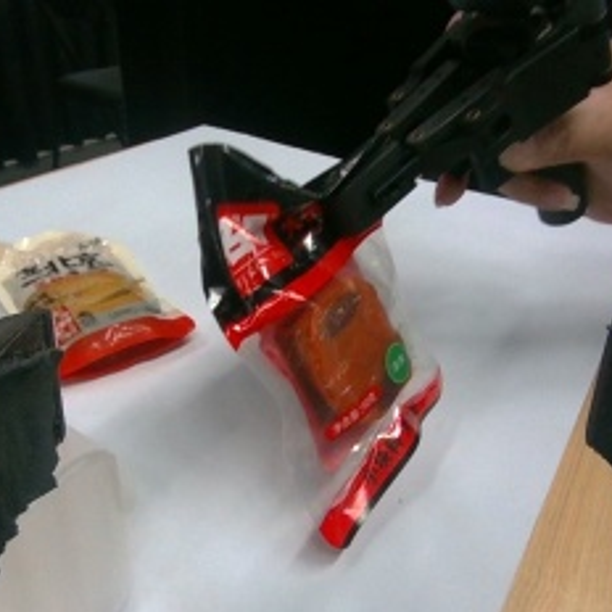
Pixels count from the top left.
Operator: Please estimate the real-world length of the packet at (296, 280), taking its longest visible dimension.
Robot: It's about 14.4 centimetres long.
